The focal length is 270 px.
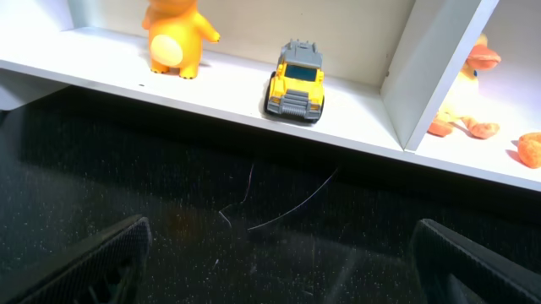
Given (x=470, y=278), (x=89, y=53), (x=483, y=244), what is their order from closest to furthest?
(x=470, y=278), (x=483, y=244), (x=89, y=53)

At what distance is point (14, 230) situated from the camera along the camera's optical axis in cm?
25.3

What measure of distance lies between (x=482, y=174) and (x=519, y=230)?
161 millimetres

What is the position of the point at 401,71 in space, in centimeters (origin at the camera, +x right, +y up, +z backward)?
(17.3, 10.3, -34.3)

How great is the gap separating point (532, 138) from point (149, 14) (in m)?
0.458

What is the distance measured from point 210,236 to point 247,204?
0.203 feet

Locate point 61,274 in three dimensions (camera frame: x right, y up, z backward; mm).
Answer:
(-46, -28, -62)

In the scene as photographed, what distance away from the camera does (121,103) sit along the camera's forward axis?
0.470m

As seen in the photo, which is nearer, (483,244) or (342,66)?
(483,244)

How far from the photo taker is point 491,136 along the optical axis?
0.337 m

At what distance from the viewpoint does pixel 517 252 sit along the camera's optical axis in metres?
0.325

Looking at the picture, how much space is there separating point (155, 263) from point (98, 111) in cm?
30.7

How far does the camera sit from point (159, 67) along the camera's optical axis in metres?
0.356

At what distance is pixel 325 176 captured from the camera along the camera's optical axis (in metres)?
0.391

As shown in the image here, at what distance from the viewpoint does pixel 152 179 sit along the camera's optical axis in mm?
338

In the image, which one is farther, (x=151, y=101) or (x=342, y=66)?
(x=342, y=66)

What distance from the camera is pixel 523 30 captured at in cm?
33.0

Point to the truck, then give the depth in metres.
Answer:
(296, 84), 0.277 metres
